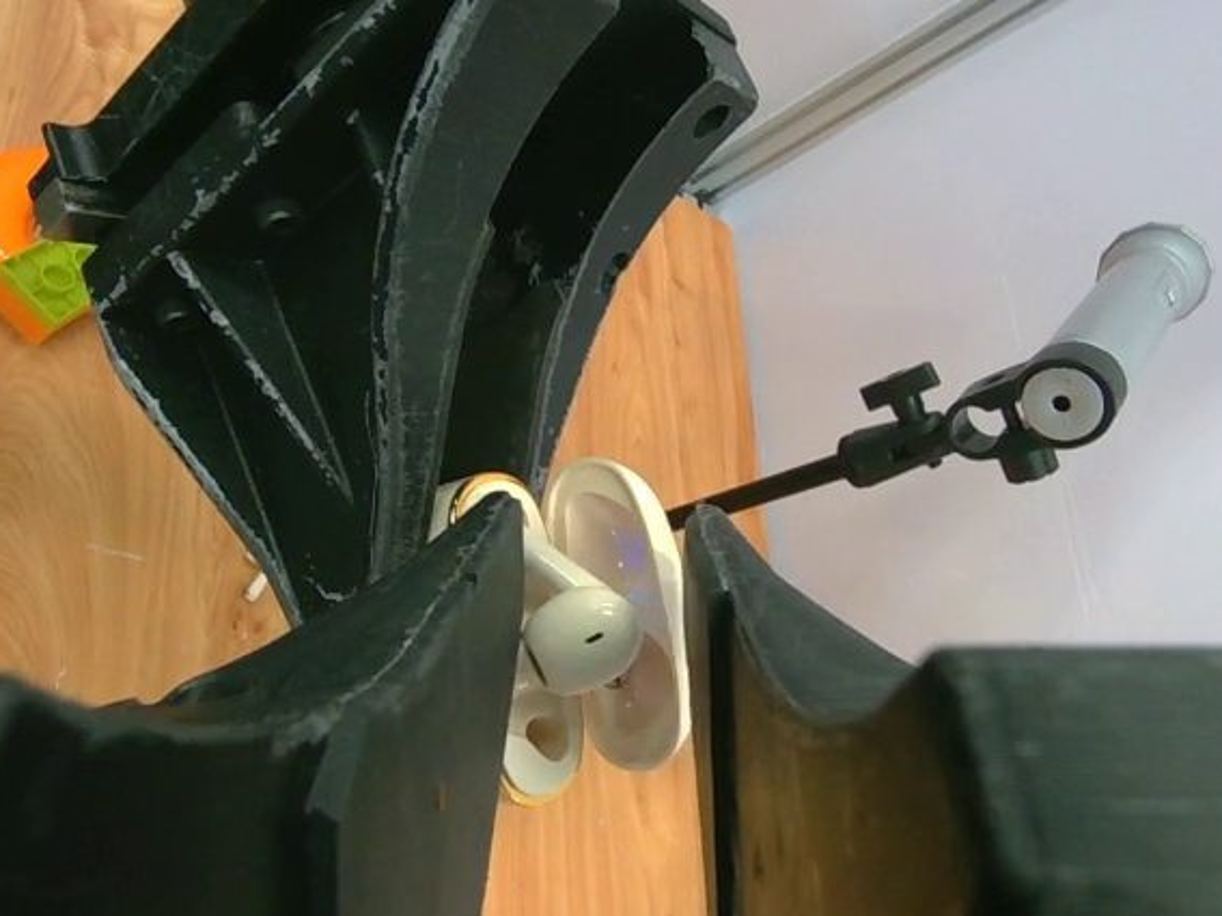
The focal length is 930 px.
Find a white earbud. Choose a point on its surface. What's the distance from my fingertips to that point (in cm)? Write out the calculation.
Where the fingertips would meet: pixel (600, 520), depth ≈ 14.9 cm
White earbud: pixel (580, 634), depth ≈ 14.4 cm
Forward = object depth - fingertip depth = 14.4 - 14.9 = -0.5 cm
Right of the fingertips ≈ -0.3 cm
Down from the fingertips ≈ 1.7 cm
Distance = sqrt(forward^2 + right^2 + down^2) = sqrt((-0.5)^2 + (-0.3)^2 + 1.7^2) = 1.8 cm
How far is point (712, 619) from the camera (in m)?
0.106
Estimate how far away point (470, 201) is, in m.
0.131
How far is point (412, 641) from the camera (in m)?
0.090
